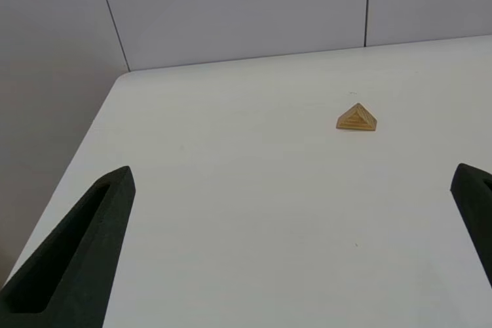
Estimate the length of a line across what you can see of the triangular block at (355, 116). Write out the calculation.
Physical span: about 4.1 cm
Opposite edges: (340, 115), (374, 118)
Span in the image = sqrt((374 - 340)^2 + (118 - 115)^2) = 34 px
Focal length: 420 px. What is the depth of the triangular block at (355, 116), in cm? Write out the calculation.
Depth = focal length * physical span / span in the image = 420 * 4.1 / 34 = 50.6 cm
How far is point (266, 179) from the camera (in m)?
0.46
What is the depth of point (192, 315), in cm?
33.8
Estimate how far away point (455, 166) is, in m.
0.45
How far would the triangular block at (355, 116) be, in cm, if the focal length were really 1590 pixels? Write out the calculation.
Depth = focal length * physical span / span in the image = 1590 * 4.1 / 34 = 191.7 cm
